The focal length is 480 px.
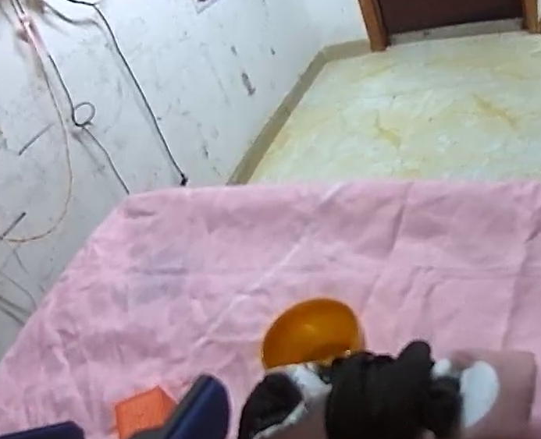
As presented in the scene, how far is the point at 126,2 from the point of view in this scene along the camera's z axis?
1.340 metres

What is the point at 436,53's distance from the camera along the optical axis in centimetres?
217.4

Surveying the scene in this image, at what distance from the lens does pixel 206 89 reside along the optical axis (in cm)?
170.2

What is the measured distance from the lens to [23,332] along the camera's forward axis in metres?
0.316

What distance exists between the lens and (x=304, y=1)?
2407mm

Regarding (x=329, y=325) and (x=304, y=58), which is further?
(x=304, y=58)

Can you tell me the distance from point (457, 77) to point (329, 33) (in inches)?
34.37

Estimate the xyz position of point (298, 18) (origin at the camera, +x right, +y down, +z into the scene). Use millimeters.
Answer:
(95, -1041, 2352)

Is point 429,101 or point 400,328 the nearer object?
point 400,328

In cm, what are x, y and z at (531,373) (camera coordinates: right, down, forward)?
(7.4, 4.5, 11.9)

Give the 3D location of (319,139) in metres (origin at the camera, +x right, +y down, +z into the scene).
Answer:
(0.192, -0.325, 1.929)

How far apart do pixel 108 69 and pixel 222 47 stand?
609 millimetres

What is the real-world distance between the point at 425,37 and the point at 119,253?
240.6cm

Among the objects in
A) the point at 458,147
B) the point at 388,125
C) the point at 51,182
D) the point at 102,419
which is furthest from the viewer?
the point at 388,125

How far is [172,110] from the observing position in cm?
153.8

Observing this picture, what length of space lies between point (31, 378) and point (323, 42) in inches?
100.43

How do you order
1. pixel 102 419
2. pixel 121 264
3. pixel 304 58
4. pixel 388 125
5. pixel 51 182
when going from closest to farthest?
1. pixel 102 419
2. pixel 121 264
3. pixel 51 182
4. pixel 388 125
5. pixel 304 58

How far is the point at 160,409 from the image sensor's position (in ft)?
0.593

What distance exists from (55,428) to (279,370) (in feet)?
0.412

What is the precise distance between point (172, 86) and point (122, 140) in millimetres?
299

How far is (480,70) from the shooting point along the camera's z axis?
6.170ft

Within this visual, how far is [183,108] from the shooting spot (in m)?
1.585

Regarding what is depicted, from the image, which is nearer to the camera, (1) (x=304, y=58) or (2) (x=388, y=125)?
(2) (x=388, y=125)
